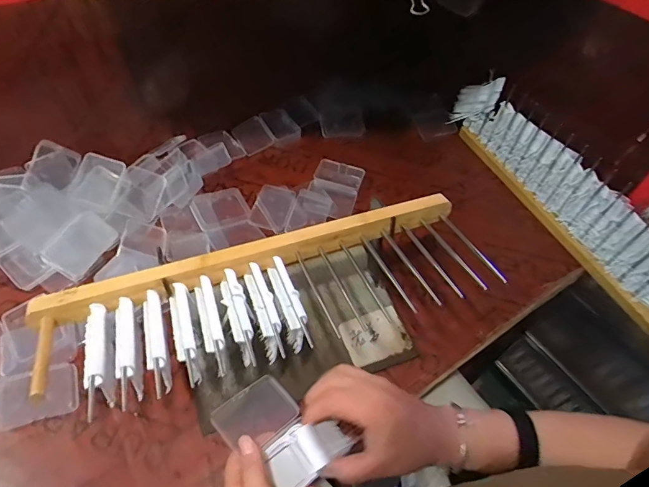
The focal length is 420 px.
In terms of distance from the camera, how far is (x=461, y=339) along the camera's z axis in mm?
592

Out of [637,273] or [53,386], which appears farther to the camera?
[637,273]

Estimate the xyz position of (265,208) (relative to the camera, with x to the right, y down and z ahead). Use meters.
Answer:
(-0.099, -0.059, 0.698)

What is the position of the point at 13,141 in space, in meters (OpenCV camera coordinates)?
(-0.456, -0.150, 0.611)

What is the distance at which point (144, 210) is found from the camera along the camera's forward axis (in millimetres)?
697

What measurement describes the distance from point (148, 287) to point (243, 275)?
0.10 m

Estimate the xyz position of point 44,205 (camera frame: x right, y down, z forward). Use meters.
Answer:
(-0.406, -0.055, 0.605)

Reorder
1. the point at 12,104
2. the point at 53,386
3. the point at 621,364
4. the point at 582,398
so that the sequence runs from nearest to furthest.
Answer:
1. the point at 53,386
2. the point at 12,104
3. the point at 621,364
4. the point at 582,398

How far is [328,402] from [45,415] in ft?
1.21

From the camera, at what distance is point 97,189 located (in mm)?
655

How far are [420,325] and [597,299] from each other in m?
0.53

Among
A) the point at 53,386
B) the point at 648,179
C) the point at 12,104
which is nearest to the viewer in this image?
the point at 53,386

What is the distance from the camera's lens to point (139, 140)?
74.0 centimetres

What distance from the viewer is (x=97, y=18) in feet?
1.88

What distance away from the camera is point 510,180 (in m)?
0.77

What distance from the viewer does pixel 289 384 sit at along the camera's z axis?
1.769ft

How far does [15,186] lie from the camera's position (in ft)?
2.06

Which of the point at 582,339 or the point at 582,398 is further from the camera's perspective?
the point at 582,398

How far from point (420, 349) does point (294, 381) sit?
17.9 cm

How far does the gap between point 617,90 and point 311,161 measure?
0.51 meters

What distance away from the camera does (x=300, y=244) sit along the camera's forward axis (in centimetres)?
49.4

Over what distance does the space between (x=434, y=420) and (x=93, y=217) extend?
1.746 ft

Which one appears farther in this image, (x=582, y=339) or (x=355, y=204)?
(x=582, y=339)
